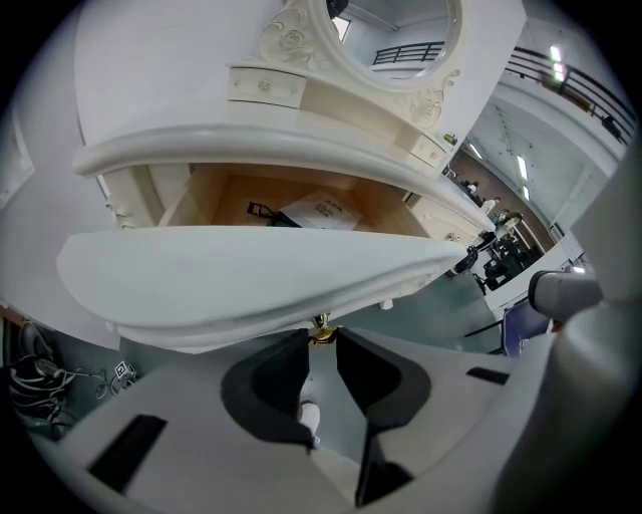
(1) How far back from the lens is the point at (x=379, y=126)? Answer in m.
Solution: 0.41 m
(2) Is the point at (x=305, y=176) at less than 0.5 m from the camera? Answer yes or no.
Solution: yes
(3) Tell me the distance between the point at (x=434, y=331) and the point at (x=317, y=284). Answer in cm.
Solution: 134 cm
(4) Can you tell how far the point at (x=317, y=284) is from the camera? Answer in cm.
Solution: 9 cm
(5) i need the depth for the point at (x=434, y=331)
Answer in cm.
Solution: 93 cm
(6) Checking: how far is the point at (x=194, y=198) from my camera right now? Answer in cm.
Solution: 12 cm
